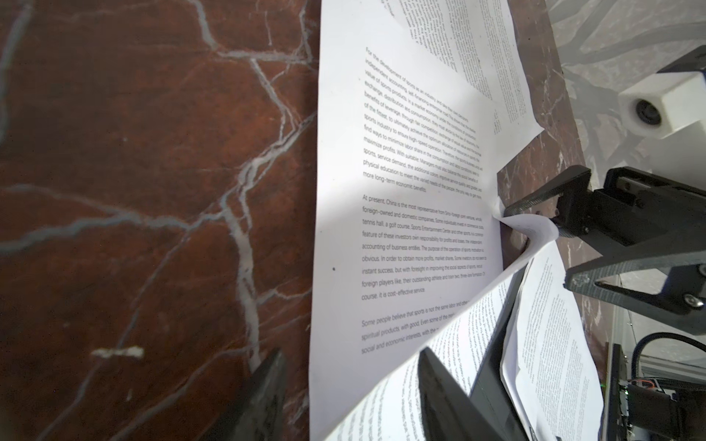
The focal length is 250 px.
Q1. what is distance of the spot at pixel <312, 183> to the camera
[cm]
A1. The depth is 12.1 centimeters.

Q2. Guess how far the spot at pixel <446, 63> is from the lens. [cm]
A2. I'd say 21.2 centimeters.

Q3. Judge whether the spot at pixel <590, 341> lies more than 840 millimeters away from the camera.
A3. no

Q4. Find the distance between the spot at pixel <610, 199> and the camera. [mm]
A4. It's about 217 millimeters away.

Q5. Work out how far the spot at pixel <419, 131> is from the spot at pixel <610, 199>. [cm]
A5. 18.7 centimeters or so.

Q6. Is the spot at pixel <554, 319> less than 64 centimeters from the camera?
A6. yes

